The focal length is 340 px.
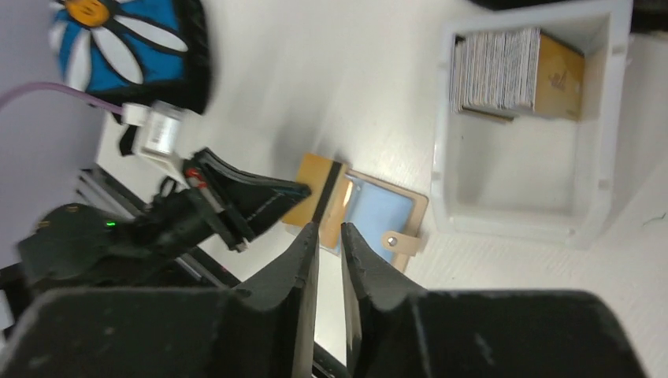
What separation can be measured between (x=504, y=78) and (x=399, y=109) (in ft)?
0.420

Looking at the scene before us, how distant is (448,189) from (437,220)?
30mm

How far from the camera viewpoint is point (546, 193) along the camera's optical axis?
1.014ft

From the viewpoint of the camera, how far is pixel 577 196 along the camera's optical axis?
0.284 metres

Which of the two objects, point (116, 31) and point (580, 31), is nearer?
point (580, 31)

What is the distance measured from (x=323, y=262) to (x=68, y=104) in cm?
53.3

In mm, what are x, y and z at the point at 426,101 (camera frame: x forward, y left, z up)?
(352, -98, 92)

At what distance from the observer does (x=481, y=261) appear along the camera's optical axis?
339 mm

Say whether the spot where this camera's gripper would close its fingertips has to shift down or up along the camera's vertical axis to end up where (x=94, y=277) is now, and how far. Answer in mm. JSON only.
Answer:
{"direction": "down", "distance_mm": 51}

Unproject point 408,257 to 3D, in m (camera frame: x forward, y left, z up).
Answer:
(0.372, -0.083, -0.073)

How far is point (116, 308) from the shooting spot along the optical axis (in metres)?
0.033

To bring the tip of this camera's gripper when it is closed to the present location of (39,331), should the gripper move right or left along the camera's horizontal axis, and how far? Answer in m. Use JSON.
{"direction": "left", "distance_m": 0.026}

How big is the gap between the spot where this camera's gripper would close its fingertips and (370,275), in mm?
64

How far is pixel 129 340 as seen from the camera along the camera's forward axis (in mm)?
31

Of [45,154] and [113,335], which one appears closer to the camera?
[113,335]

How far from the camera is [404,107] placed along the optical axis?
1.193 ft

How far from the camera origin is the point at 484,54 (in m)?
0.255

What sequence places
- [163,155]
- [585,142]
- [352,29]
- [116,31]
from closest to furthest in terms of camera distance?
1. [585,142]
2. [163,155]
3. [352,29]
4. [116,31]

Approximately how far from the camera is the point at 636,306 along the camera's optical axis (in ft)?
0.936

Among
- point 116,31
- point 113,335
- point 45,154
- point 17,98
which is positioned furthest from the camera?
point 45,154

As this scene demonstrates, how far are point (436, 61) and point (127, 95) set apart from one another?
38.1 centimetres

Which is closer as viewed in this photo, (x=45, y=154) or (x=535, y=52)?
(x=535, y=52)

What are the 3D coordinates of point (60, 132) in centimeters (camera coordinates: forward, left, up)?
(59.9, 48.3, 10.2)

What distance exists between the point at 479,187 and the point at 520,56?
130mm

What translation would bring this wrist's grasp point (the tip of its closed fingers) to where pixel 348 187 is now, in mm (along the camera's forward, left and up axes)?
(244, -20, 20)

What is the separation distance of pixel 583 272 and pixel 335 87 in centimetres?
30.9

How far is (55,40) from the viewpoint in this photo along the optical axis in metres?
0.423
